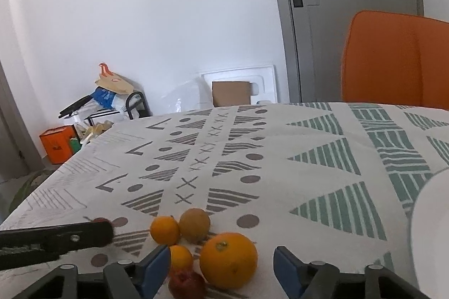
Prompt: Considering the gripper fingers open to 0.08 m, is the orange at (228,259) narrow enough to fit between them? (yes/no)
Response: yes

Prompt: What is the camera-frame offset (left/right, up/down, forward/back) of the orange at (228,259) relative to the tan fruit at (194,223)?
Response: right by 0.025 m, down by 0.016 m, back by 0.046 m

